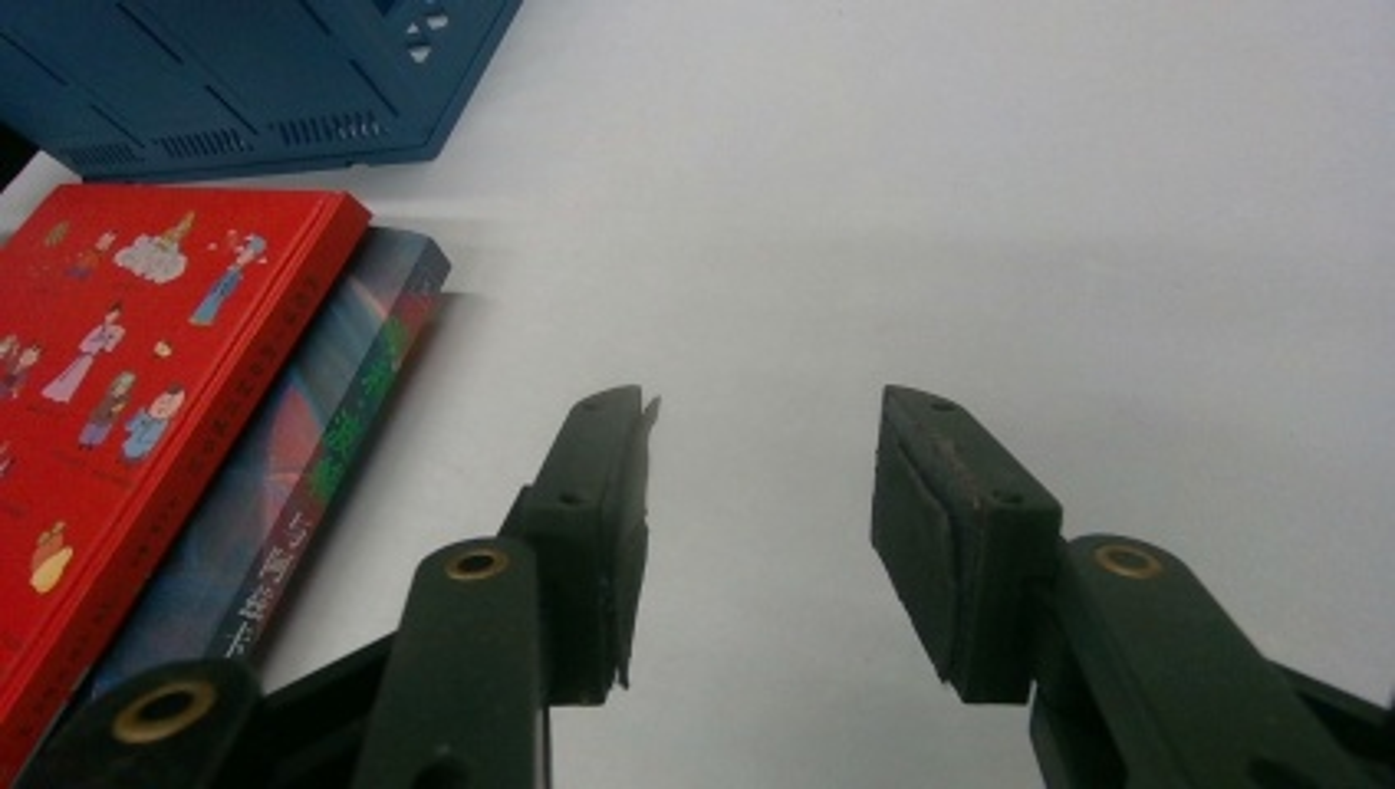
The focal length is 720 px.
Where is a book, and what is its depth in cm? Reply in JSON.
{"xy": [205, 609], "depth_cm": 17.7}
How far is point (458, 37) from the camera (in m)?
0.297
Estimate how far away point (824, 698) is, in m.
0.148
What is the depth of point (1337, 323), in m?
0.150
